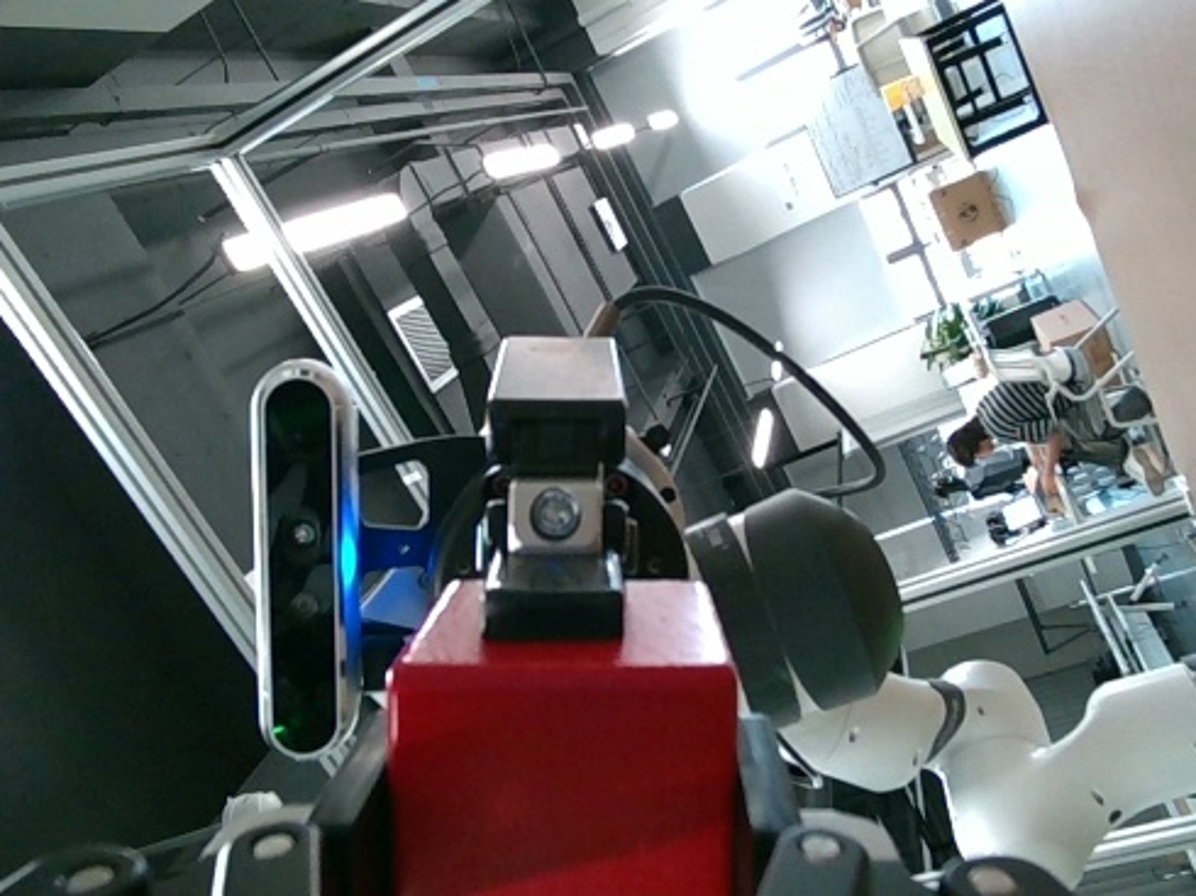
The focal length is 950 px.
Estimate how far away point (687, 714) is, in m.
0.136
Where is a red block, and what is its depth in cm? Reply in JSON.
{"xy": [562, 770], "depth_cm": 13.6}
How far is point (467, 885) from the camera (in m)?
0.137
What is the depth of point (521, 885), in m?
0.137
